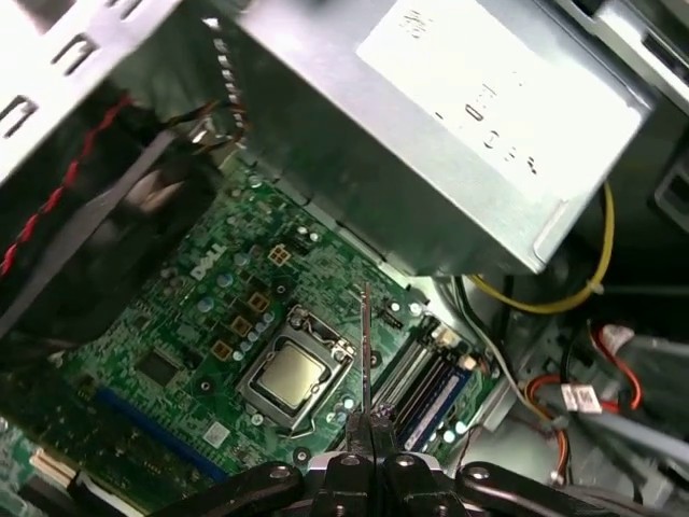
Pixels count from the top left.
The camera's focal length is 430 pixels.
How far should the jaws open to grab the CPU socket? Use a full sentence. A gripper closing on the CPU socket needs an opening of about 6.7 cm.
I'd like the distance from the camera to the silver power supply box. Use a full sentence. The distance between the camera and the silver power supply box comes out to 14.2 cm.
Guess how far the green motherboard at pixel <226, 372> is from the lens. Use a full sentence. The distance between the lens and the green motherboard at pixel <226, 372> is 26.5 cm.
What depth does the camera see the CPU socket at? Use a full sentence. Along the camera's viewing axis, the CPU socket is 26.6 cm out.
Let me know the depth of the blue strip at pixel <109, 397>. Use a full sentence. Judging by eye, the blue strip at pixel <109, 397> is 24.6 cm from the camera.
